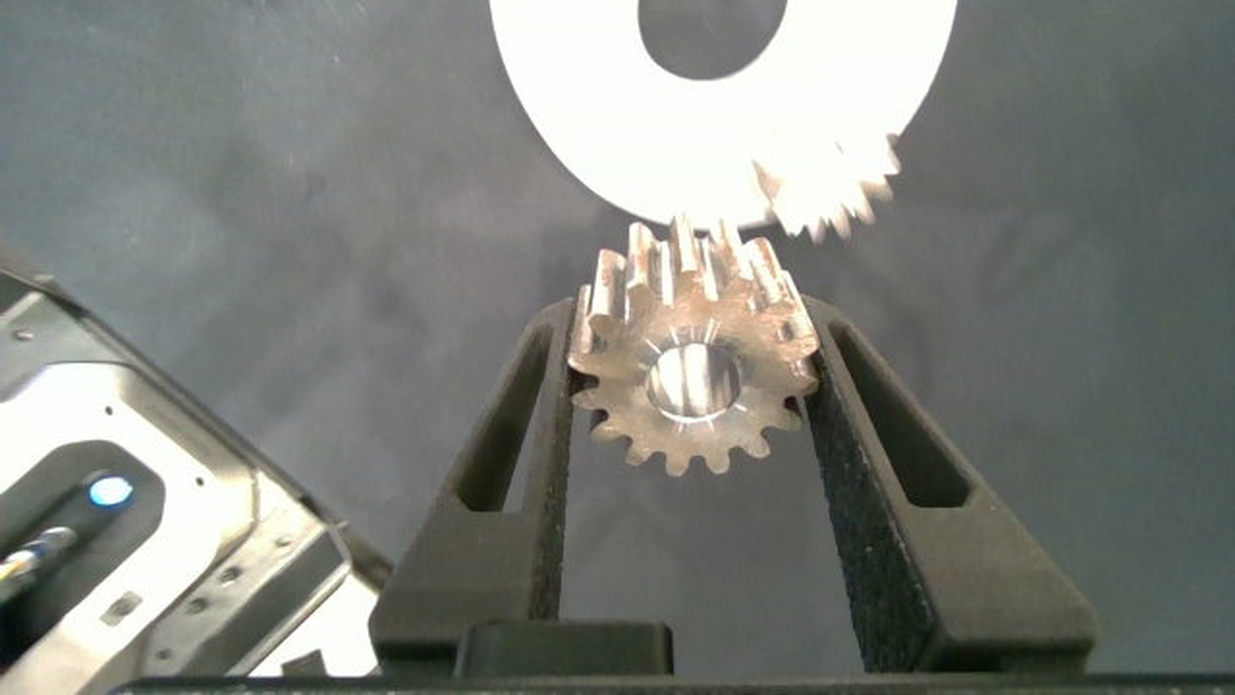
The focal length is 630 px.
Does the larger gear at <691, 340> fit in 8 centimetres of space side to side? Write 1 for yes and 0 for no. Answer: 1
